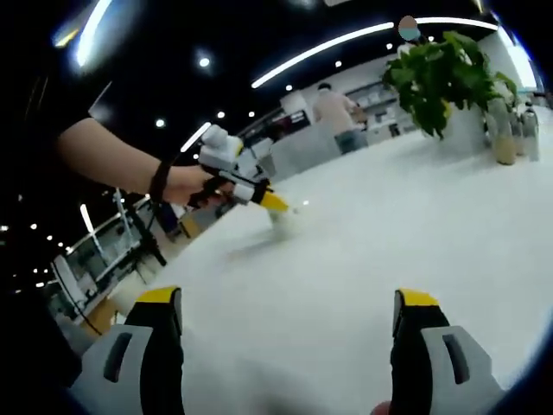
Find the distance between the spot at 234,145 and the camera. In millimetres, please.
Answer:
roughly 307 millimeters
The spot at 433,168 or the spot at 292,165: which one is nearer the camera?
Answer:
the spot at 433,168
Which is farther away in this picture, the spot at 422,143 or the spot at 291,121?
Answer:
the spot at 291,121
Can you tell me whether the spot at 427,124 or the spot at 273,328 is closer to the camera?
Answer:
the spot at 273,328
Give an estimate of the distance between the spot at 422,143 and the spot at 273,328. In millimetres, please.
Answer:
roughly 704 millimeters
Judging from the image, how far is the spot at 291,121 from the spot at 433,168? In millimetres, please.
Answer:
roughly 2955 millimeters
